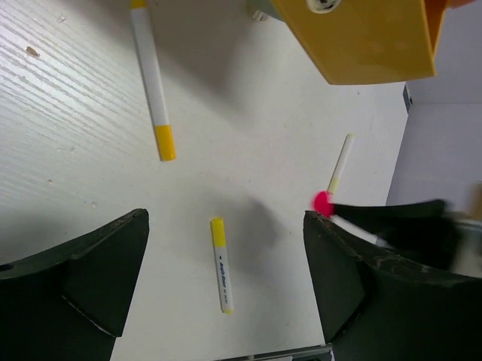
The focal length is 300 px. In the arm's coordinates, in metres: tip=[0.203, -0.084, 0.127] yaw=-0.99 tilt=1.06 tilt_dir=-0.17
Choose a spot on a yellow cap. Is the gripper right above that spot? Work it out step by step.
Yellow cap: at (164, 139)
Where the gripper would land: (109, 185)
Error right in the picture ≈ 0.046 m
Error up in the picture ≈ 0.033 m
Picture right, in the arm's axes = (cos(yaw), sin(yaw)) = (cos(-0.99), sin(-0.99)) = (0.549, -0.836)
Picture up, in the arm's axes = (-sin(yaw), cos(yaw)) = (0.836, 0.549)
Move = error right × picture right + error up × picture up = 0.046 × (0.549, -0.836) + 0.033 × (0.836, 0.549) = (0.053, -0.020) m
New position = tip + move = (0.203, -0.084) + (0.053, -0.020) = (0.256, -0.104) m
Distance to move = √(0.053² + (-0.020)²) = 0.057 m
Lined up (within 0.02 m)? 0.057 ≥ 0.02, so no
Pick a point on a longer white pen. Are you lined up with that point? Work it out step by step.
Longer white pen: at (141, 22)
Where the gripper would land: (109, 185)
Error right in the picture ≈ 0.030 m
Error up in the picture ≈ 0.120 m
Picture right, in the arm's axes = (cos(yaw), sin(yaw)) = (cos(-0.99), sin(-0.99)) = (0.549, -0.836)
Picture up, in the arm's axes = (-sin(yaw), cos(yaw)) = (0.836, 0.549)
Move = error right × picture right + error up × picture up = 0.030 × (0.549, -0.836) + 0.120 × (0.836, 0.549) = (0.117, 0.041) m
New position = tip + move = (0.203, -0.084) + (0.117, 0.041) = (0.320, -0.043) m
Distance to move = √(0.117² + 0.041²) = 0.124 m
Lined up (within 0.02 m)? 0.124 ≥ 0.02, so no
